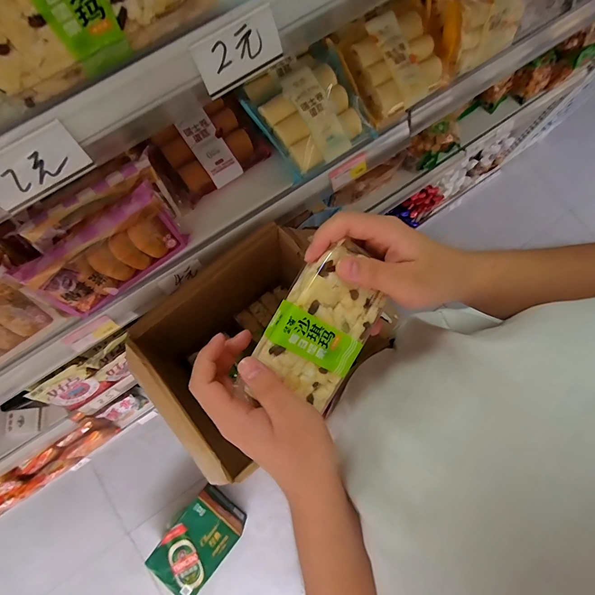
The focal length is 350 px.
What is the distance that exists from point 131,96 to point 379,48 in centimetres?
41.6

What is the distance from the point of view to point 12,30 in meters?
0.180

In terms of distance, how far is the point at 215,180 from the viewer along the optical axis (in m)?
0.507

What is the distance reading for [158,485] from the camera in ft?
4.316

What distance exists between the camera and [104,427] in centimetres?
120.8

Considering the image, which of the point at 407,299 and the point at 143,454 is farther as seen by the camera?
the point at 143,454

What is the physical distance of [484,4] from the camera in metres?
0.492

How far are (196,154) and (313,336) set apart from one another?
0.353 m

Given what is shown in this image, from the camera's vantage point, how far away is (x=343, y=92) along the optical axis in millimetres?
509

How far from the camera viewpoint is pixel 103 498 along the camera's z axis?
4.275ft

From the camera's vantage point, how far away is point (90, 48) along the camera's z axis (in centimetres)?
21.1

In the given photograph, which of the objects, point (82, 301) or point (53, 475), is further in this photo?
point (53, 475)

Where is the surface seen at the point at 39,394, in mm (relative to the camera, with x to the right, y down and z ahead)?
(-545, 205, 735)

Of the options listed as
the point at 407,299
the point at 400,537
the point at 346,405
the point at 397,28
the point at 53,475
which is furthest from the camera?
the point at 53,475

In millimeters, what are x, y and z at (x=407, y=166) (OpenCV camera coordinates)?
(304, -361, 958)

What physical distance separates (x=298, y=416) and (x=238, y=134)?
0.431 m

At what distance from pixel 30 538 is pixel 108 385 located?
3.179ft

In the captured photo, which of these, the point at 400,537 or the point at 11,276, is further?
the point at 11,276

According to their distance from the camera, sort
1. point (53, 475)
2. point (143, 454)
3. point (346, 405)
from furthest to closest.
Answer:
point (143, 454), point (53, 475), point (346, 405)

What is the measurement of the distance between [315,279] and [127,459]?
138.4cm

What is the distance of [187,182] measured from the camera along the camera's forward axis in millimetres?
513

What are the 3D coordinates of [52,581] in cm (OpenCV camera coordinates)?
(-89.9, 104.3, 127.5)

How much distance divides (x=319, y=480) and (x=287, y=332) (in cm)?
11.3
